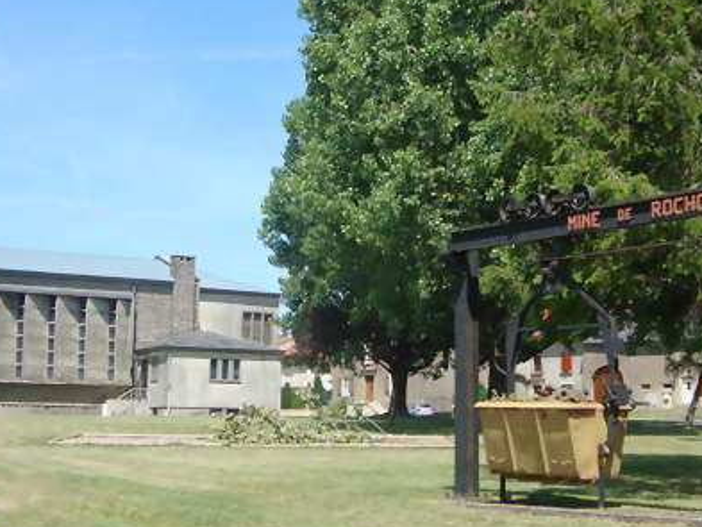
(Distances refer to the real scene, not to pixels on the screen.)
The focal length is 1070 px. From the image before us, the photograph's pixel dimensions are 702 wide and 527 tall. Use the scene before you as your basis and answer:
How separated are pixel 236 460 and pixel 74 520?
9.29 metres

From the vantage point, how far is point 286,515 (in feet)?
40.4

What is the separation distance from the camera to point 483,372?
6682 centimetres

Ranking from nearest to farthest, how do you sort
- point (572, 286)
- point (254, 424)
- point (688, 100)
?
point (572, 286) < point (688, 100) < point (254, 424)

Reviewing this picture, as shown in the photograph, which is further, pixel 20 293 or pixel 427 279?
pixel 20 293

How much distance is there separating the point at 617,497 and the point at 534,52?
24.6ft

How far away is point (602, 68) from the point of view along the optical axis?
16.4 metres

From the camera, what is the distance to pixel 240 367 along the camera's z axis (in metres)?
58.7

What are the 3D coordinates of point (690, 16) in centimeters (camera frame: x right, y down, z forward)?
(510, -370, 1604)

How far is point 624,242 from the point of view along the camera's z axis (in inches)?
621

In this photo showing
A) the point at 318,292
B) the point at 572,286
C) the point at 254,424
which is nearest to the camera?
the point at 572,286

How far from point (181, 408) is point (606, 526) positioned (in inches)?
1875

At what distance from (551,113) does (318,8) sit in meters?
20.7

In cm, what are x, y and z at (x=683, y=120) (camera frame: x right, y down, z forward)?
(481, -207, 1545)

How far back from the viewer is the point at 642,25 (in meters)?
16.0

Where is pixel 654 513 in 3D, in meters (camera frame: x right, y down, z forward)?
(3.39, 2.79, 11.87)

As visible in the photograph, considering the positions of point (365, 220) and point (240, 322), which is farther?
point (240, 322)

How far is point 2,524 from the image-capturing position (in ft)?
39.5

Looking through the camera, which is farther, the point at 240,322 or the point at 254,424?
the point at 240,322

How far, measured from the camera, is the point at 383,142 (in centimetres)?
3041

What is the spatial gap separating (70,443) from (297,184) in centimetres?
1226

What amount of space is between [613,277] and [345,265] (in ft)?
64.3

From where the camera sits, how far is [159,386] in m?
58.1
